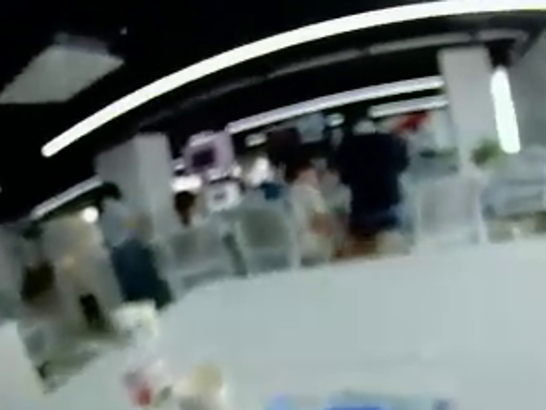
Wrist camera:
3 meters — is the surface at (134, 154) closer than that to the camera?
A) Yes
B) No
B) No
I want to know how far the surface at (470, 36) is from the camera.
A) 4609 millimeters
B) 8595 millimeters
A) 4609 millimeters
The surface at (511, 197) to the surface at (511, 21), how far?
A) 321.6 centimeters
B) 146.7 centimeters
A) 321.6 centimeters
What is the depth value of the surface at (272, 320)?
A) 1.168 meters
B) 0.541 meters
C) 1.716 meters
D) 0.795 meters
D) 0.795 meters
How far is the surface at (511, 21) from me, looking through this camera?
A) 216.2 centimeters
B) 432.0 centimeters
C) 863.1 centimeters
B) 432.0 centimeters
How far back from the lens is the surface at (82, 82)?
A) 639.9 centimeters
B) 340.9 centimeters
B) 340.9 centimeters
